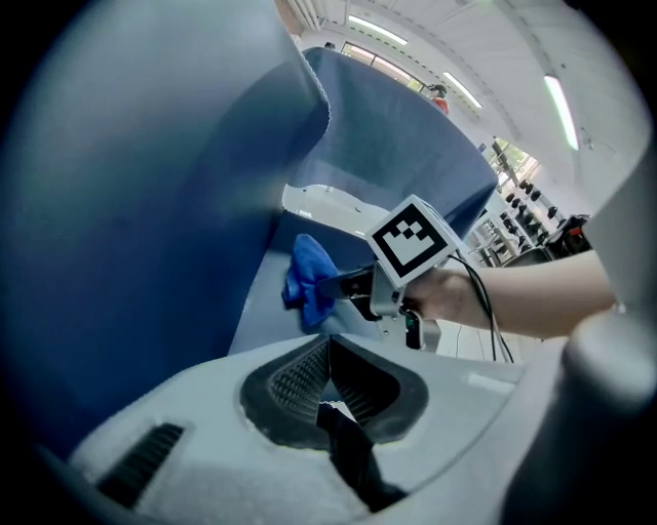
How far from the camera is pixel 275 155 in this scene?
7.26 inches

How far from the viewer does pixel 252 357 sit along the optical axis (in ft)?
0.236

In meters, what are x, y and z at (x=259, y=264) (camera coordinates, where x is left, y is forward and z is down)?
(0.124, 0.268, 0.007)

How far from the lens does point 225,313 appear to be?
165 millimetres

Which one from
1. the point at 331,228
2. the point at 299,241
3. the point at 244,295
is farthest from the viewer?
the point at 331,228

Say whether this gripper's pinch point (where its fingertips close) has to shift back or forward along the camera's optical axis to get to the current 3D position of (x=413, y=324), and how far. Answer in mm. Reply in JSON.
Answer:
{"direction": "forward", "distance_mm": 44}

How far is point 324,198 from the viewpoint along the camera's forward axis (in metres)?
1.258

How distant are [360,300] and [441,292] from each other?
0.344ft

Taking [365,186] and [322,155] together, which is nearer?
[322,155]

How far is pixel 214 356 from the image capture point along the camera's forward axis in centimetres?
14.1

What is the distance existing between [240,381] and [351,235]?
1.319 ft

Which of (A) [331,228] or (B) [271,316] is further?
(A) [331,228]

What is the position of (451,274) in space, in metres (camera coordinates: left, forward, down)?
(-0.135, 0.143, 0.016)

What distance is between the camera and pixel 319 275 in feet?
0.814

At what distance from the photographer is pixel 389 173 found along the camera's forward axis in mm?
370

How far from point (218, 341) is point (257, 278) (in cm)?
12.7

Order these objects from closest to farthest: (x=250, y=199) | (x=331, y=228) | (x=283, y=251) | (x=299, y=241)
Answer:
(x=250, y=199)
(x=299, y=241)
(x=283, y=251)
(x=331, y=228)

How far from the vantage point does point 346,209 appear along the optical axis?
128.7cm

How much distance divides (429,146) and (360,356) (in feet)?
1.475

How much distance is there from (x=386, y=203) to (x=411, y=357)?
46.7 centimetres

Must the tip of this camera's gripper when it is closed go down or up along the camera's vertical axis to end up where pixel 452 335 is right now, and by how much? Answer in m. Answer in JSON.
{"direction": "down", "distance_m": 0.520}

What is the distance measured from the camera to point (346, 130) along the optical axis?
0.962 feet

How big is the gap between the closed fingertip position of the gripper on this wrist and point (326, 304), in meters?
0.143

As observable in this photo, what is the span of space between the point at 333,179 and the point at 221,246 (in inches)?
14.58

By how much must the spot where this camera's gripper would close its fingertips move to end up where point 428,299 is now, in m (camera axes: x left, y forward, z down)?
(-0.104, 0.042, -0.009)

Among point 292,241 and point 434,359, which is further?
point 292,241

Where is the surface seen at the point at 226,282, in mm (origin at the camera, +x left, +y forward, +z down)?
(115, 157, 25)
